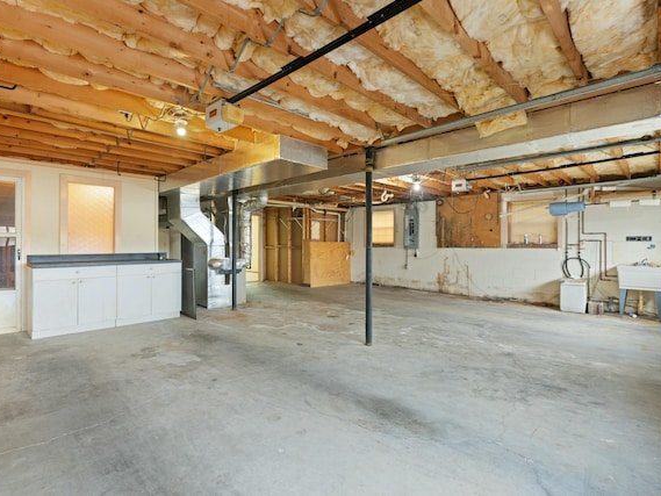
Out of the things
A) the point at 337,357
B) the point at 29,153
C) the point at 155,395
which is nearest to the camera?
the point at 155,395

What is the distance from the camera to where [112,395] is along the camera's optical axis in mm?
2427

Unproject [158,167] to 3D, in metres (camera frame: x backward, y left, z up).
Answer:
(-4.75, 2.47, 1.15)

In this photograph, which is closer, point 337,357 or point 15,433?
point 15,433

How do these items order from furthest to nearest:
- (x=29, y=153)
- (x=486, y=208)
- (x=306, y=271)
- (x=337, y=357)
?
(x=306, y=271)
(x=486, y=208)
(x=29, y=153)
(x=337, y=357)

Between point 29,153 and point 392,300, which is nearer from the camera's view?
point 29,153

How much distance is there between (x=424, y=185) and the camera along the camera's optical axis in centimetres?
643

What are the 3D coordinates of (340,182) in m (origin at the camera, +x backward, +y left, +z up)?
(-4.57, -0.13, 0.88)

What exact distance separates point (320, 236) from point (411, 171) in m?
5.56

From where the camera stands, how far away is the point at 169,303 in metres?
4.90

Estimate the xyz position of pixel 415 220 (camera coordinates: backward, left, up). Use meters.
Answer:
(-8.05, -1.99, 0.66)

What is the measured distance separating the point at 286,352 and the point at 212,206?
3670 mm

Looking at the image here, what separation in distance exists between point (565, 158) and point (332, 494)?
4.92m

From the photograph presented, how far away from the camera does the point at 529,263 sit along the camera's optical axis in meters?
6.59

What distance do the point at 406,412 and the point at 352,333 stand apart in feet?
6.37

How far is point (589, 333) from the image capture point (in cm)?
433

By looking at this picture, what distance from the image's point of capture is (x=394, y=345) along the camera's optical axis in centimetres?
373

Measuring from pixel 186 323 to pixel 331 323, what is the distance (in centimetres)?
201

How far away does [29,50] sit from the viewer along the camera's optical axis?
187cm

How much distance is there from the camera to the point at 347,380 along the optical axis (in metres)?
2.78

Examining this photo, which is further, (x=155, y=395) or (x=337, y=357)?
(x=337, y=357)

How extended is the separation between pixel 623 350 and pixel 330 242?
20.9ft

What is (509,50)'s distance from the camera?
1.94 metres
